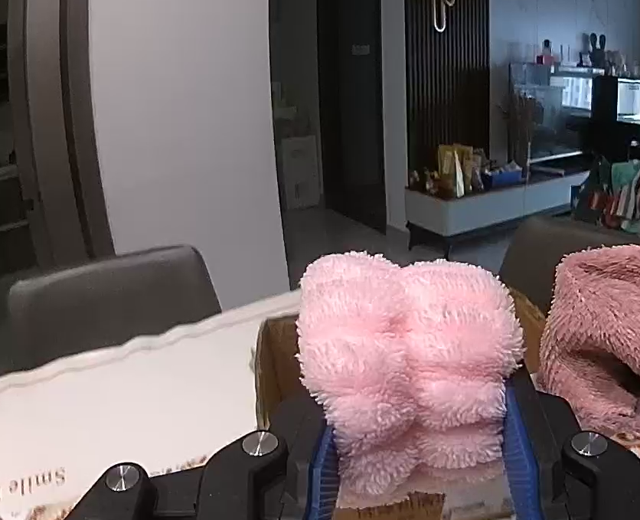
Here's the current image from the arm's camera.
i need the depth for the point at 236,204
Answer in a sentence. It's 154 cm away.
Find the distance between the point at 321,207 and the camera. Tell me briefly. 388 cm, roughly.
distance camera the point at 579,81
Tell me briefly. 304 cm from the camera.
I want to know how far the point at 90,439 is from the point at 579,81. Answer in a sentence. I get 375 cm.
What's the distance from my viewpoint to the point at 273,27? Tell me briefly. Roughly 384 cm.
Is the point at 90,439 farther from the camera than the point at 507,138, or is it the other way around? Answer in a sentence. It would be the point at 507,138.
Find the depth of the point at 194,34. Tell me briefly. Estimated at 130 cm.
